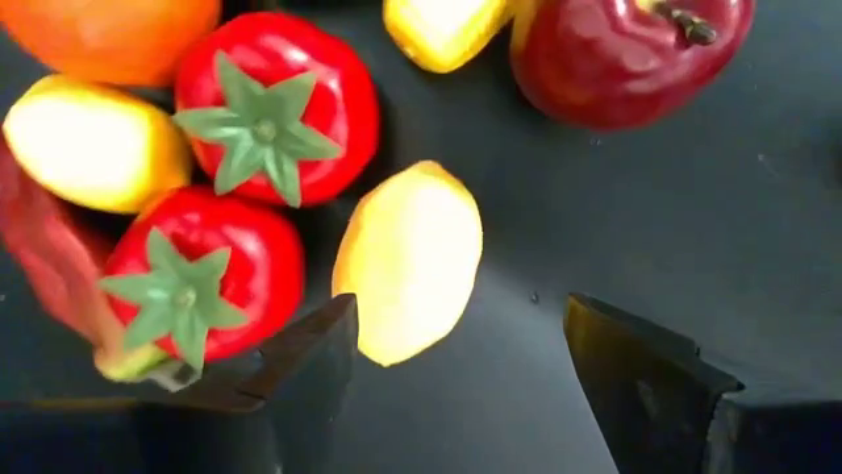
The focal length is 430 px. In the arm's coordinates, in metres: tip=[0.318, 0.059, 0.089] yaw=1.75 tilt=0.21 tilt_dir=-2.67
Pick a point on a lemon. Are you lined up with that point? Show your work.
Lemon: pixel (408, 257)
Where the gripper would land: (462, 261)
Offset right in the image ≈ -0.021 m
Offset up in the image ≈ 0.004 m
Image right, in the arm's axes = (cos(yaw), sin(yaw)) = (cos(1.75), sin(1.75)) = (-0.178, 0.984)
Image up, in the arm's axes = (-sin(yaw), cos(yaw)) = (-0.984, -0.178)
Move = offset right · image right + offset up · image up = -0.021 · (-0.178, 0.984) + 0.004 · (-0.984, -0.178) = (0.000, -0.021) m
New position = tip + move = (0.318, 0.059) + (0.000, -0.021) = (0.318, 0.038) m
Distance to move = √(0.000² + (-0.021)²) = 0.021 m
Lined up (within 0.02 m)? 0.021 ≥ 0.02, so no
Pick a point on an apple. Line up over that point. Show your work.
Apple: pixel (619, 53)
Where the gripper would land: (462, 261)
Offset right in the image ≈ 0.048 m
Offset up in the image ≈ 0.073 m
Image right, in the arm's axes = (cos(yaw), sin(yaw)) = (cos(1.75), sin(1.75)) = (-0.178, 0.984)
Image up, in the arm's axes = (-sin(yaw), cos(yaw)) = (-0.984, -0.178)
Move = offset right · image right + offset up · image up = 0.048 · (-0.178, 0.984) + 0.073 · (-0.984, -0.178) = (-0.080, 0.034) m
New position = tip + move = (0.318, 0.059) + (-0.080, 0.034) = (0.238, 0.093) m
Distance to move = √((-0.080)² + 0.034²) = 0.087 m
Lined up before moving (within 0.02 m)? 0.087 ≥ 0.02, so no
